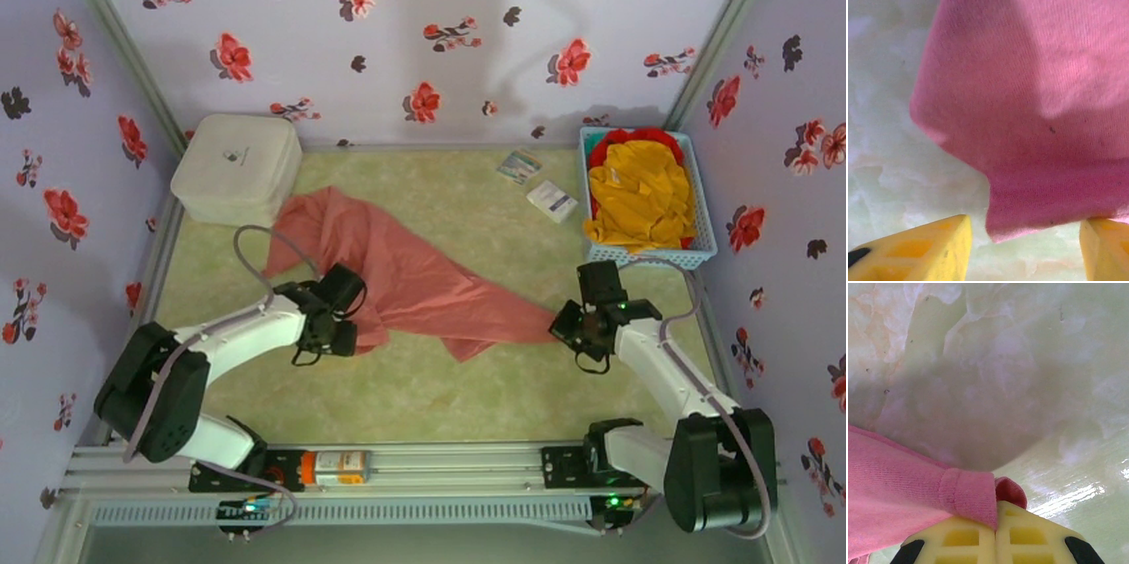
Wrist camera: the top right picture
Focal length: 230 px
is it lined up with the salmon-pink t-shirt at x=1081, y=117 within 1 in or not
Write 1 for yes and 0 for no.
0

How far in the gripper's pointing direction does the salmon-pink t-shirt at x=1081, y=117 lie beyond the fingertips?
The salmon-pink t-shirt at x=1081, y=117 is 1.9 cm ahead.

